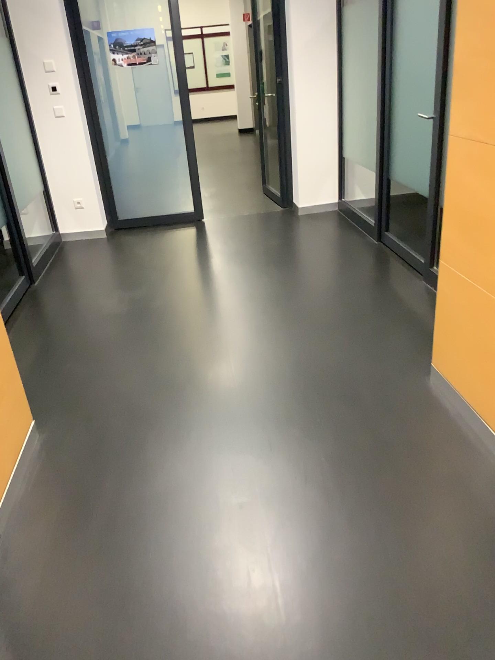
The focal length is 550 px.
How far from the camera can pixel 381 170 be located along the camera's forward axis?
419 centimetres

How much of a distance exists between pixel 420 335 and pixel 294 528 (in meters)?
1.48

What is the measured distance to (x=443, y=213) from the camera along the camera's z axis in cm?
218

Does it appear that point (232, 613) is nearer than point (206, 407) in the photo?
Yes

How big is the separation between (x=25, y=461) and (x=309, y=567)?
3.94 ft

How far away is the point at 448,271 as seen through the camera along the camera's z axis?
221 cm

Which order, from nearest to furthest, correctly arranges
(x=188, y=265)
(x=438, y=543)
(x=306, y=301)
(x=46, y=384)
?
(x=438, y=543) < (x=46, y=384) < (x=306, y=301) < (x=188, y=265)

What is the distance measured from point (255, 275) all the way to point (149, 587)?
2.59 metres

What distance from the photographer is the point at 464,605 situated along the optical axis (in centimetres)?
150

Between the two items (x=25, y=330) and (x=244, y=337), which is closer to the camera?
(x=244, y=337)

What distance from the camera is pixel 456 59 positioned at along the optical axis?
6.28 ft

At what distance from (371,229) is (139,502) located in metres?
3.21

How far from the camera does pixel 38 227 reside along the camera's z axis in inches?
197

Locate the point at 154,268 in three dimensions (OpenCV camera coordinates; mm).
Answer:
(-721, -430, 4301)

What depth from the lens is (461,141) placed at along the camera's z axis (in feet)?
6.44

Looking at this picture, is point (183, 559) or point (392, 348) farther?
point (392, 348)

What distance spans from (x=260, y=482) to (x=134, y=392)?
919mm

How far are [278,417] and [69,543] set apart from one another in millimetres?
969

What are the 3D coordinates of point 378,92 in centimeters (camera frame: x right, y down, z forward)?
(96, -167, 397)

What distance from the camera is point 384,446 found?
2.14 meters

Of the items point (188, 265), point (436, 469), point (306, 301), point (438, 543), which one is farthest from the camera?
point (188, 265)

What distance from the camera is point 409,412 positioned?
2328 mm

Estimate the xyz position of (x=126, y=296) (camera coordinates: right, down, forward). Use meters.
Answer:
(-0.84, -0.18, 3.82)
